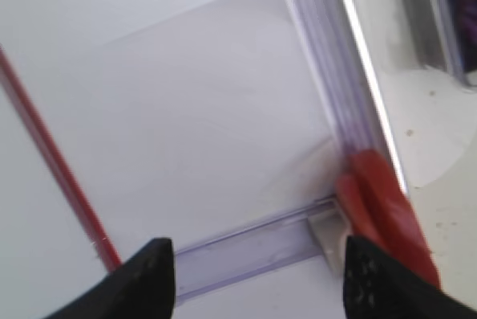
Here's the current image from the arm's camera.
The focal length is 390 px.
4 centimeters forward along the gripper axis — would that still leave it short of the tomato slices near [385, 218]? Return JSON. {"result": true}
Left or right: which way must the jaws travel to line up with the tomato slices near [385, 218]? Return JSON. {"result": "right"}
